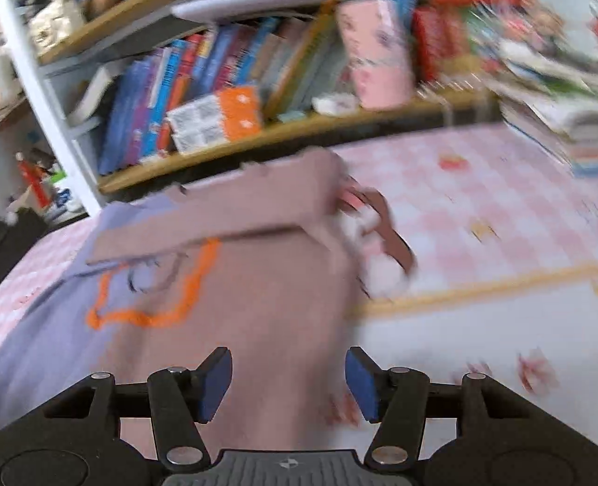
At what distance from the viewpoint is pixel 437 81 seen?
0.48 meters

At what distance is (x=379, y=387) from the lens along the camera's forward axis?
0.09 metres

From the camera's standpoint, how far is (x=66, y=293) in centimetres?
34.0

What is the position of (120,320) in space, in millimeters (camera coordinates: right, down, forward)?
(-153, 64, 266)

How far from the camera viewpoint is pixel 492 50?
1.396 ft

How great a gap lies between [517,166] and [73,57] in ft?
2.52

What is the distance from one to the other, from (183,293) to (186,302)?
0.01 meters

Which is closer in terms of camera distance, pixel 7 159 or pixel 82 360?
pixel 82 360

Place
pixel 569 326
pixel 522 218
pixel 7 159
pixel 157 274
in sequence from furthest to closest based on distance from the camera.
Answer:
pixel 7 159, pixel 157 274, pixel 522 218, pixel 569 326

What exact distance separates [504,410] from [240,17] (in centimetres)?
56.5

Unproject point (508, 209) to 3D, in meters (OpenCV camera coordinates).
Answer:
(0.185, -0.033, 0.268)

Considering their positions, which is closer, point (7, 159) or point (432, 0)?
point (432, 0)

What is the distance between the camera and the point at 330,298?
239 mm

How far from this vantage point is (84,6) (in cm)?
42.5

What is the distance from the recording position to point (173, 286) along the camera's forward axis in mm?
293

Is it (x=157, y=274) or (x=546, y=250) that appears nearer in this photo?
(x=546, y=250)

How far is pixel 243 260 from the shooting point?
0.978 feet

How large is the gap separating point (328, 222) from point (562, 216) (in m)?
0.21

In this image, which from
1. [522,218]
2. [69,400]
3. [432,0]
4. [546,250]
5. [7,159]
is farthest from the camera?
[7,159]

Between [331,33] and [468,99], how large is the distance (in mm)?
227

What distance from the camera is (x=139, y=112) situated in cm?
56.0

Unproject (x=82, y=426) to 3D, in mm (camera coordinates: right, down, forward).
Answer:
(-44, 37, 54)

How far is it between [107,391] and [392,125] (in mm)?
521
